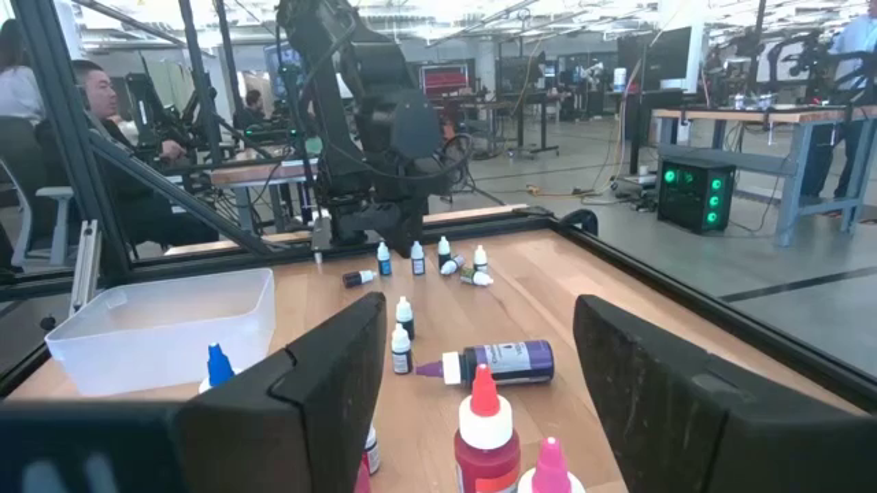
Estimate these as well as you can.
Q: lateral offset of the pink bottle near (485, 438) from the end effector's fingertips. A rough figure will do.
Maybe 13 mm to the right.
What is the two-direction offset between the gripper axis and the purple bottle near (518, 362)? A rough figure will do.
Jog 58 mm to the right and 173 mm down.
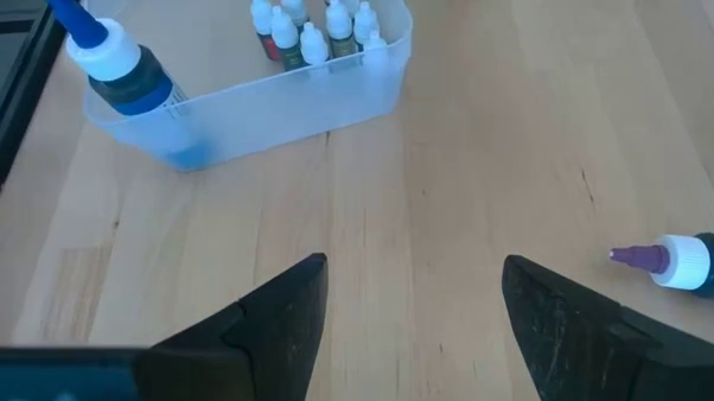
Q: lateral offset of the small bottle near (705, 265) from the end effector's fingertips. A rough figure will do.
Maybe 150 mm to the right.
What is the two-direction offset between the gripper axis and the white cap near (683, 277)? A rough figure will do.
Jog 143 mm to the right and 42 mm down.
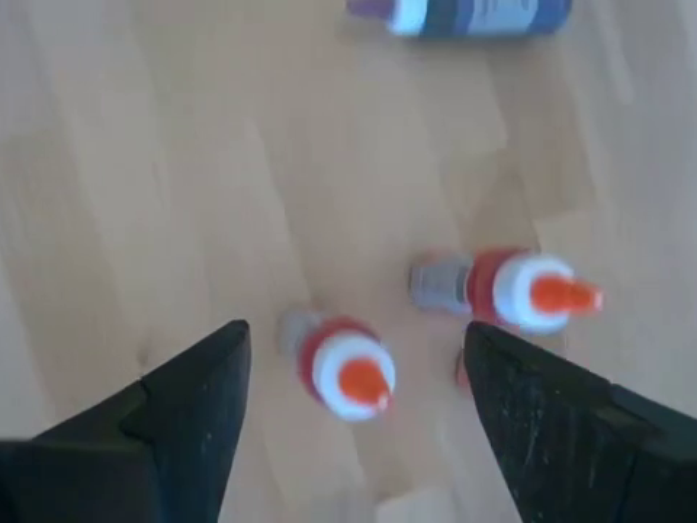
Q: lateral offset of the purple bottle near (524, 21) from the end effector's fingertips. A rough figure will do.
Maybe 105 mm to the right.
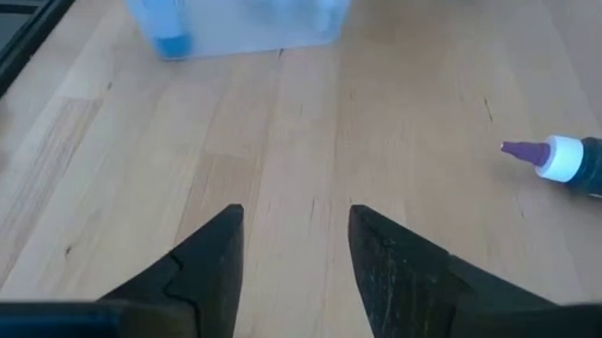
Q: lateral offset of the bottle near (596, 164) from the end effector's fingertips. A rough figure will do.
Maybe 183 mm to the right.
